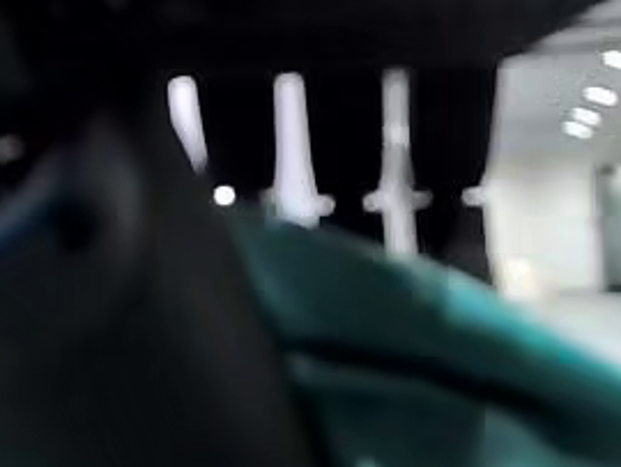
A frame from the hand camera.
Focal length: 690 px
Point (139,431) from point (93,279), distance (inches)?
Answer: approximately 0.7 in
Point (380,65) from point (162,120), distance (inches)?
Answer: approximately 1.1 in
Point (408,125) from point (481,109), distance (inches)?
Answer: approximately 0.7 in
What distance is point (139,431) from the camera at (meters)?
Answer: approximately 0.077 m
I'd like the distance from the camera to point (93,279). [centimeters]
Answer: approximately 7.0 cm
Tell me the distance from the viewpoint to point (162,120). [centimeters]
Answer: approximately 7.6 cm
